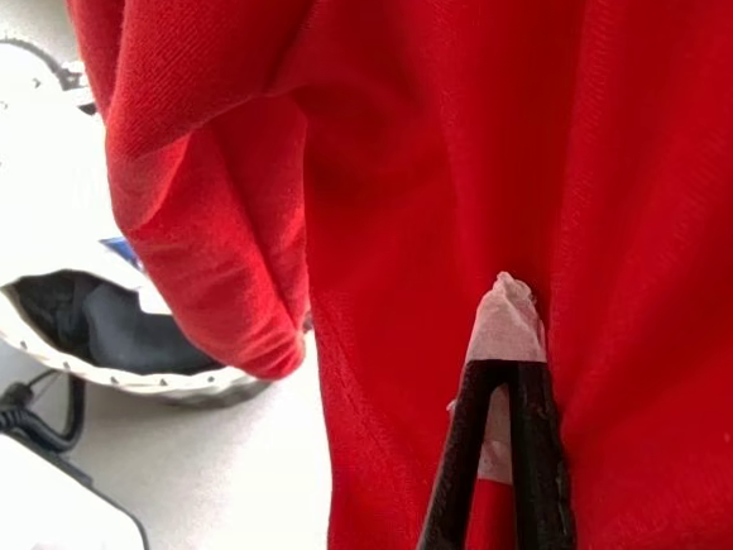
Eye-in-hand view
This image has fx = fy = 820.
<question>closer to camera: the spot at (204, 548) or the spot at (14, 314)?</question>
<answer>spot at (14, 314)</answer>
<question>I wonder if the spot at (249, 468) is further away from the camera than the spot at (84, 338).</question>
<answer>yes</answer>
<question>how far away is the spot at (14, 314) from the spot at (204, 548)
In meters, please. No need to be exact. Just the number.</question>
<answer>0.36</answer>
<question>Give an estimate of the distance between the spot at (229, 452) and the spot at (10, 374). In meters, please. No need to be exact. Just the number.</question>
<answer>0.27</answer>
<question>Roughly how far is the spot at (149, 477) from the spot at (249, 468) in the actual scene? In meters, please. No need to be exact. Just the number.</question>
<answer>0.12</answer>
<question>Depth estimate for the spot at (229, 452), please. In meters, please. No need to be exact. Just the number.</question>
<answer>1.05</answer>
